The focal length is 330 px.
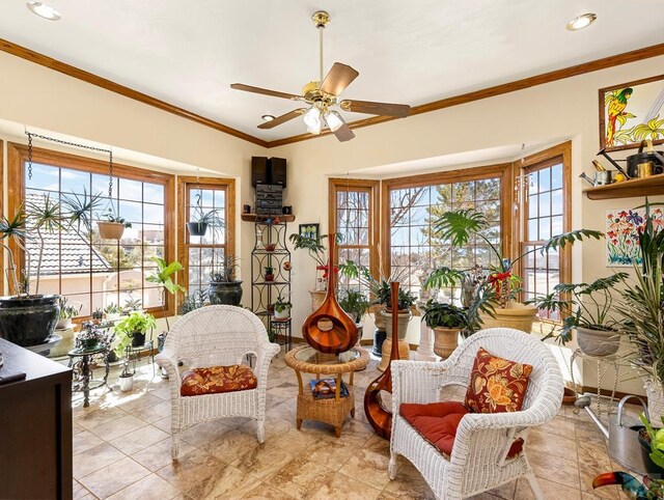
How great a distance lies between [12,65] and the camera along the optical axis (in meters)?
2.64

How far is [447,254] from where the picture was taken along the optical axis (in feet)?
13.7

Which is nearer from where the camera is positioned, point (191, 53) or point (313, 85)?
point (313, 85)

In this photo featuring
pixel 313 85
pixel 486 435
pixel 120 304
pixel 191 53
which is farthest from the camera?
pixel 120 304

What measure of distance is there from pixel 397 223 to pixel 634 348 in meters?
2.71

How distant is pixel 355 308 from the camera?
12.9 ft

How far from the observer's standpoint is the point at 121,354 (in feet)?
10.6

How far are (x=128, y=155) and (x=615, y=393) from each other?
540 centimetres

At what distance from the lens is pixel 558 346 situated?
3189mm

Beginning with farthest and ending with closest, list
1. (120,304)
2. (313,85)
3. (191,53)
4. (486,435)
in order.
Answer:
(120,304), (191,53), (313,85), (486,435)

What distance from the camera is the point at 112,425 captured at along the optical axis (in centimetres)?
250

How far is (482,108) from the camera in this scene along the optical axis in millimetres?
3434

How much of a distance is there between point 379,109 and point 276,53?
1.13m

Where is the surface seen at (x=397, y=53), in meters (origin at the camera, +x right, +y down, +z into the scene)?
(0.55, -1.63, 2.70)

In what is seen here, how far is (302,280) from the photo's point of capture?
15.1ft

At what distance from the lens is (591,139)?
2.92m

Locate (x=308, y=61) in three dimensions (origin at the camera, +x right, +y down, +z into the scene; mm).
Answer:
(-201, -1623, 2809)

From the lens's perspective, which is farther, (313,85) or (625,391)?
(625,391)

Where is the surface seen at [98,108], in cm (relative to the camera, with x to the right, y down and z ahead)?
(-226, -137, 315)

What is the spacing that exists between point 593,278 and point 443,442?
2.39 metres

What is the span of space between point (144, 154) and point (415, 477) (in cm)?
386

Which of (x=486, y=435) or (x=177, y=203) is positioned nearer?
(x=486, y=435)

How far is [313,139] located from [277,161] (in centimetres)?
61
